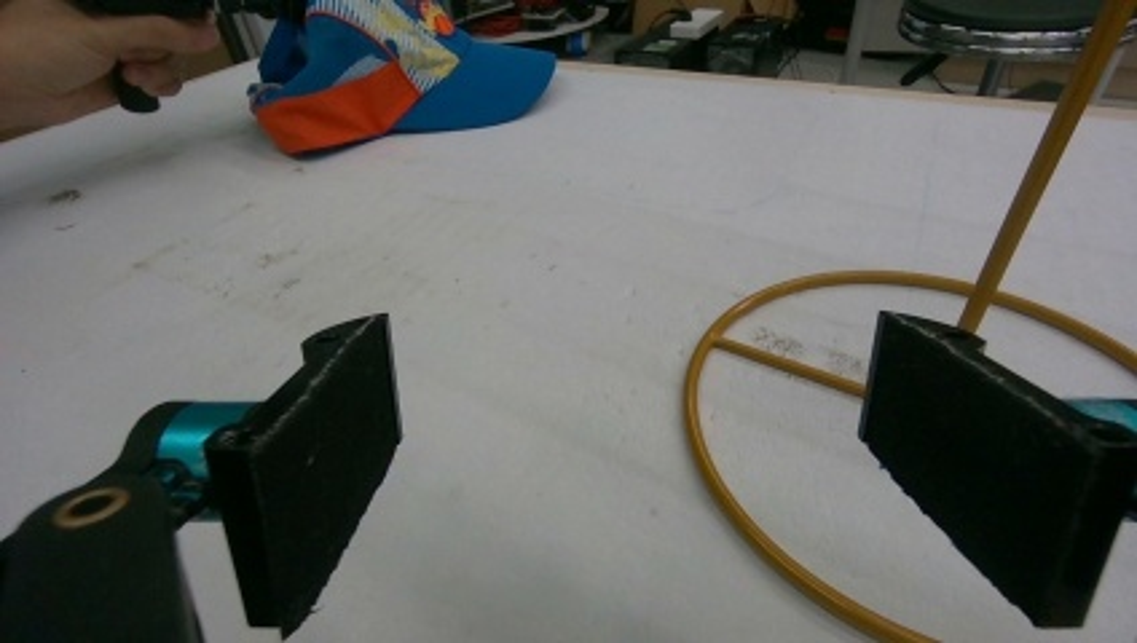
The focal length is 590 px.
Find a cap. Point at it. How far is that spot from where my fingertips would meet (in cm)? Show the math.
Where the fingertips would meet: at (613, 354), depth ≈ 11.2 cm
Cap: at (374, 70), depth ≈ 39.3 cm
Forward = object depth − fingertip depth = 39.3 − 11.2 = 28.1 cm
Right of the fingertips ≈ -14.0 cm
Down from the fingertips ≈ -17.6 cm
Distance = √(forward² + right² + down²) = √(28.1² + (-14.0)² + (-17.6)²) = 36.0 cm
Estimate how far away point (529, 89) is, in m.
0.433
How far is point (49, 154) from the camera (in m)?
0.459
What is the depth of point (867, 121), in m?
0.377
